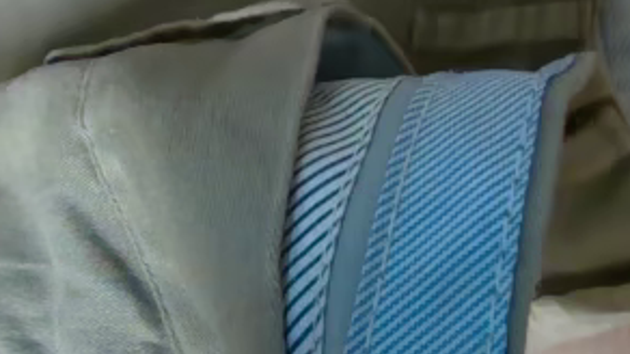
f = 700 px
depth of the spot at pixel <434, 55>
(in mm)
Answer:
215 mm
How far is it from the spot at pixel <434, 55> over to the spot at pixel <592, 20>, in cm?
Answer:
4.6 cm
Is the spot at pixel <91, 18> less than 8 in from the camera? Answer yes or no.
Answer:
No
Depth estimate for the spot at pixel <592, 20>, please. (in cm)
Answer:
19.4 cm
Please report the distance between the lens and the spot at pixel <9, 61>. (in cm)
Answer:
29.7 cm
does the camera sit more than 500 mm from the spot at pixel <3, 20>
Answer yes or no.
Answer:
No
